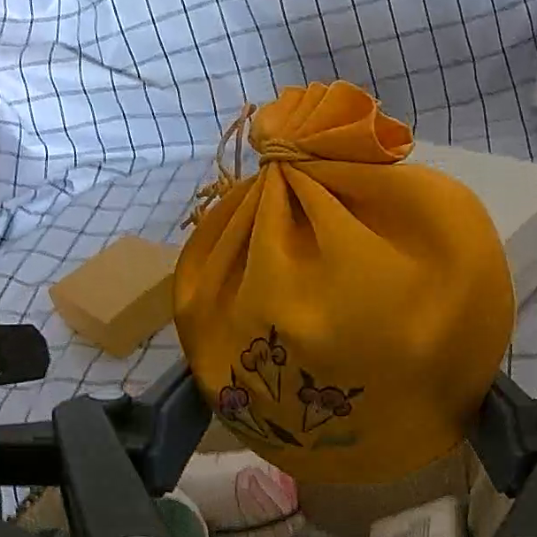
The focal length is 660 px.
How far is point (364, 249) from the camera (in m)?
0.104
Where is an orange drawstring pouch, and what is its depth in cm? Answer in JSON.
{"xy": [343, 287], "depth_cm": 10.1}
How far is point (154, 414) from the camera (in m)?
0.100
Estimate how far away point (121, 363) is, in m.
0.412
